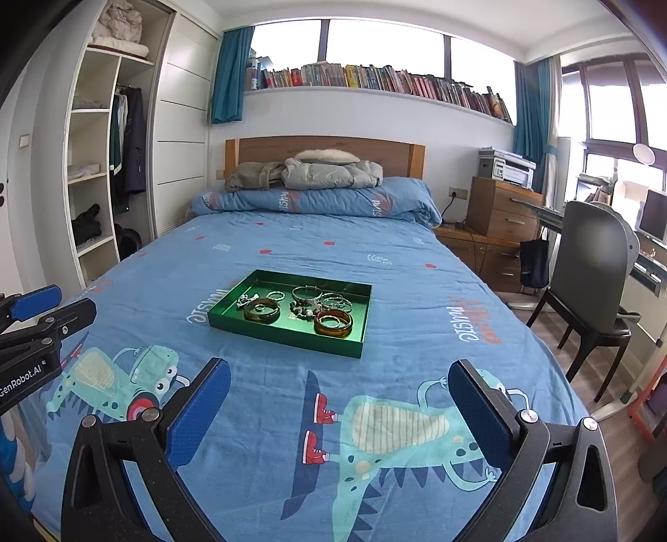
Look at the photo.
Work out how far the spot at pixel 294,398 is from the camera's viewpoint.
Around 0.338 metres.
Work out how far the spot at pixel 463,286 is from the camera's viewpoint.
Around 0.721 metres.
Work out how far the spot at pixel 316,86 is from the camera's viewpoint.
Around 1.574 metres.
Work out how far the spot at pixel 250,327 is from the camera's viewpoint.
Around 0.440 metres.
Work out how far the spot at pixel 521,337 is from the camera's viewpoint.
Around 0.493 metres.
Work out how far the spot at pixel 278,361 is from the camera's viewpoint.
Around 0.403 metres.
